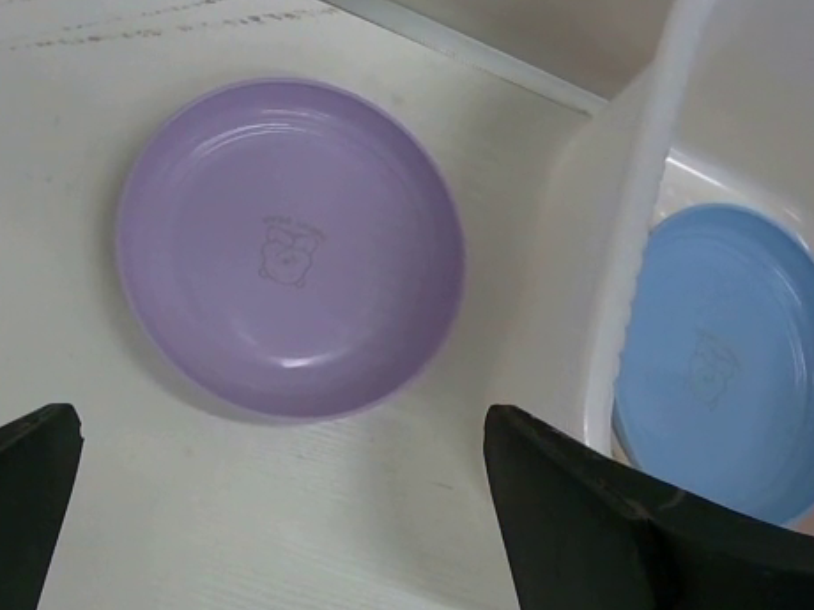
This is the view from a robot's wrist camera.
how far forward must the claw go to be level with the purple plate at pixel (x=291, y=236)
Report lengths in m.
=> 0.224 m
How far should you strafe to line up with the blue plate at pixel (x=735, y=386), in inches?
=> 10.7 in right
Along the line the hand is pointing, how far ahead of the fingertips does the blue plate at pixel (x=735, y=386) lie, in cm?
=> 17.2 cm
